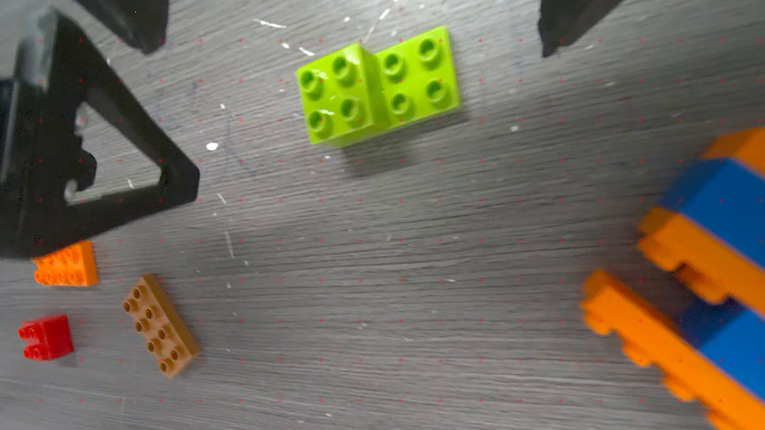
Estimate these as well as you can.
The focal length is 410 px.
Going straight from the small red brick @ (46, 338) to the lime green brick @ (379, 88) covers 13 inches.
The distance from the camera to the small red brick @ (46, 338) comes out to 13 inches.
